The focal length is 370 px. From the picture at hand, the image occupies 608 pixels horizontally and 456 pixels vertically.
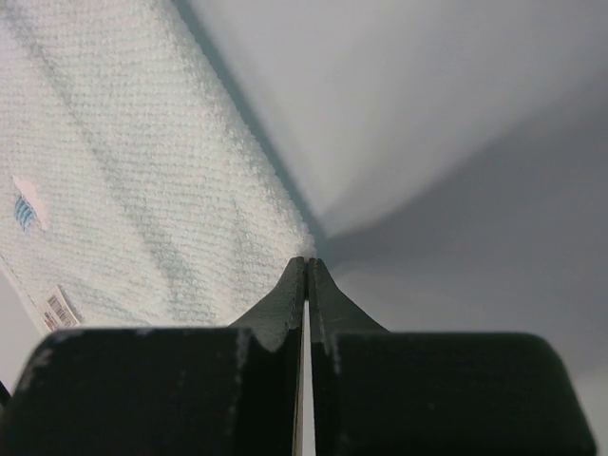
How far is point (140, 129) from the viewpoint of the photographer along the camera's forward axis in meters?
0.168

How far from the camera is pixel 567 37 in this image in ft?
0.324

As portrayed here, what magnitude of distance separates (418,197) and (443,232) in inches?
0.58

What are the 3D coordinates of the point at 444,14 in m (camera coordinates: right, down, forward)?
(0.040, -0.064, 0.109)

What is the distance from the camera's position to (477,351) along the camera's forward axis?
0.033 m

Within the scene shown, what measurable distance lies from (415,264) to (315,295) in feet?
0.159

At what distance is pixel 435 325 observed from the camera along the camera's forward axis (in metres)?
0.138

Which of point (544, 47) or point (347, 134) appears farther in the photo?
point (347, 134)

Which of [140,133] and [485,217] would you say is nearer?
[485,217]

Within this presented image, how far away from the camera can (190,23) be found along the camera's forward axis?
5.74 inches

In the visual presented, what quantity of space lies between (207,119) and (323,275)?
80 millimetres

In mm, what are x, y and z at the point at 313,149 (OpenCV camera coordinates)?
(2, -30, 139)

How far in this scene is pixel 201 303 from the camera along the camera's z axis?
181 millimetres

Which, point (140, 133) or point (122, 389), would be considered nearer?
point (122, 389)

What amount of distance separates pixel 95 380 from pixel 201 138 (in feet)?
0.440

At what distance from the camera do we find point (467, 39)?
0.108 m

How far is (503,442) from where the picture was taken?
2.8 centimetres

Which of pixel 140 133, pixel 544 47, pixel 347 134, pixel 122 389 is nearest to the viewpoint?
pixel 122 389

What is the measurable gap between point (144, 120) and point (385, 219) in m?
0.115

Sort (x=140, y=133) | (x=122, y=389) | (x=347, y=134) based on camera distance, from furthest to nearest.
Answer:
1. (x=140, y=133)
2. (x=347, y=134)
3. (x=122, y=389)

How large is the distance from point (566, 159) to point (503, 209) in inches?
0.86

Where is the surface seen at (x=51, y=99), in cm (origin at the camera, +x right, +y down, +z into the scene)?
(-13.0, -6.7, 18.6)

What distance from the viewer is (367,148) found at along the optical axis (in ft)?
0.427
